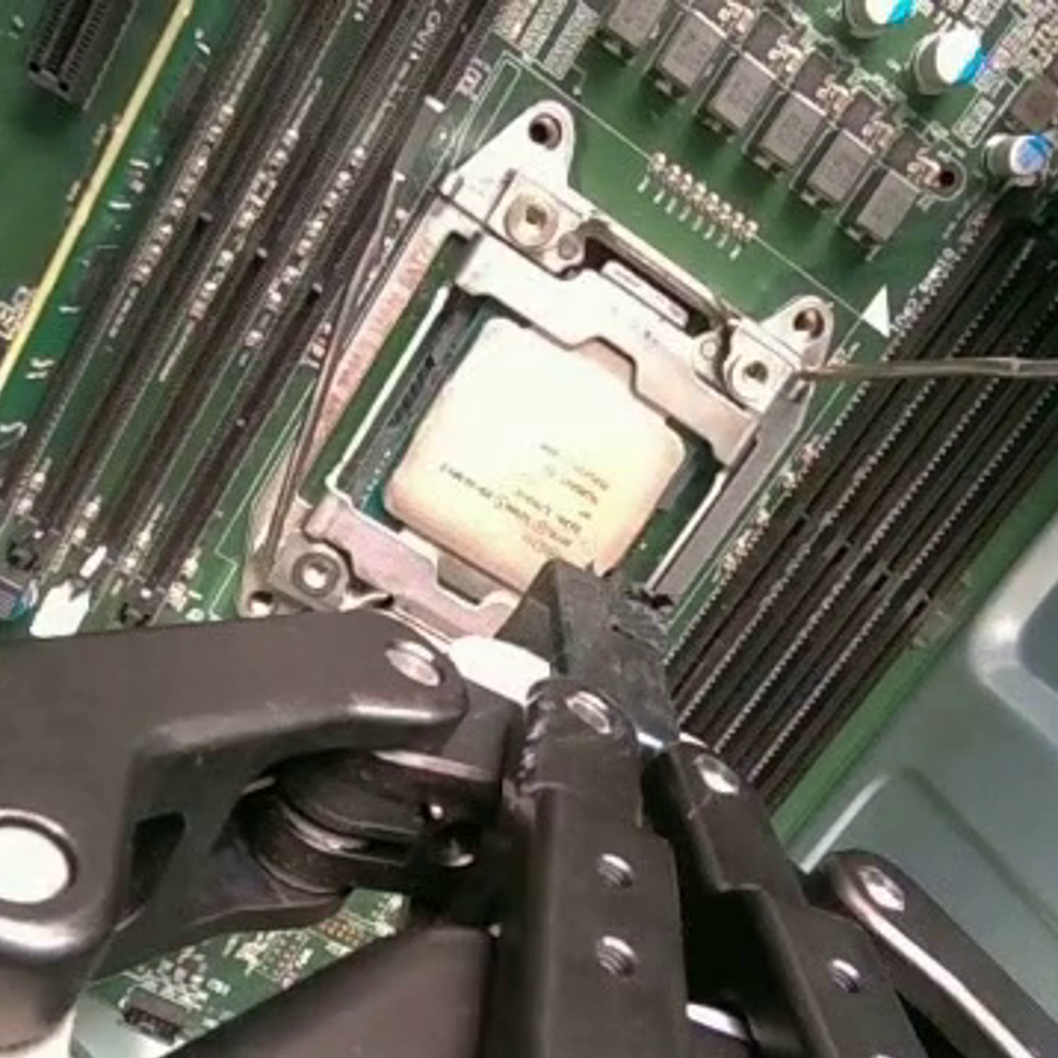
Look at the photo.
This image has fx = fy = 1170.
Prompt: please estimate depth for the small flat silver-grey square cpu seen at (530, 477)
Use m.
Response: Approximately 0.203 m

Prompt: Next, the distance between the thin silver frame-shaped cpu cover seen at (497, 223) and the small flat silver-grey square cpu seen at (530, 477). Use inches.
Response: Approximately 1.6 in

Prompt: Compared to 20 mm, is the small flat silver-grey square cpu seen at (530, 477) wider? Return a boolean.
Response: True

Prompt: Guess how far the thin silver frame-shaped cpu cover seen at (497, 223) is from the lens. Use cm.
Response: Approximately 18.9 cm

